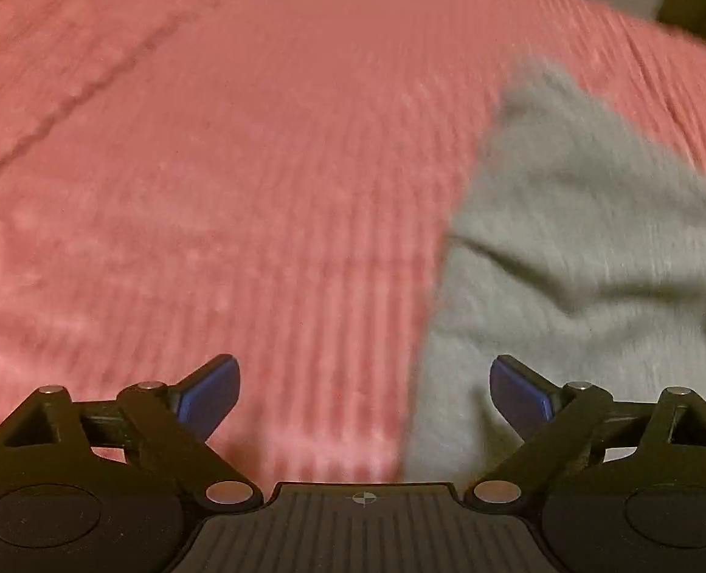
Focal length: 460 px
> For this image, determine the depth of the spot at column 467, row 288. Tell me briefly.
The camera is 0.221 meters from the spot at column 467, row 288.
> distance from camera to the spot at column 295, row 267? Tell me briefly.
Around 0.259 meters.
> ok so the spot at column 371, row 344 and the spot at column 156, row 465, which one is further away from the camera in this shot
Tell me briefly.
The spot at column 371, row 344 lies farther out.
> How far is the spot at column 310, row 424 from me, looking through this camera? Tell me briefly.
0.213 meters or so.
> How far is the spot at column 591, row 347 from me, looking through this camera? Tell me briefly.
Roughly 0.207 meters.
